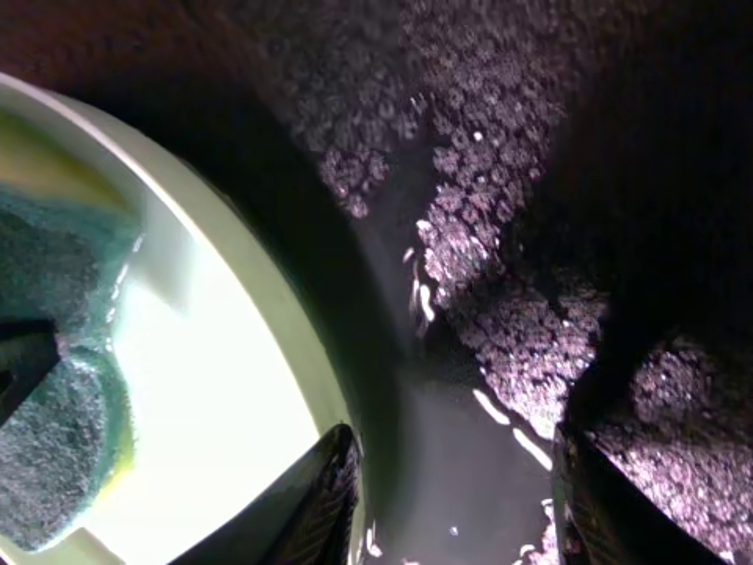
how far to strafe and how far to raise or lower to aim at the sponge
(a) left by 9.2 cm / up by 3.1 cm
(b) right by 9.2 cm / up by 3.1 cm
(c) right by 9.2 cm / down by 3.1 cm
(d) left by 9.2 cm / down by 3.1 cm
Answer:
(a)
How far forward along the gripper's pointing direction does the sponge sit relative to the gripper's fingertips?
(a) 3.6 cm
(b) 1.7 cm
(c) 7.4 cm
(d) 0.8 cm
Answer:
(a)
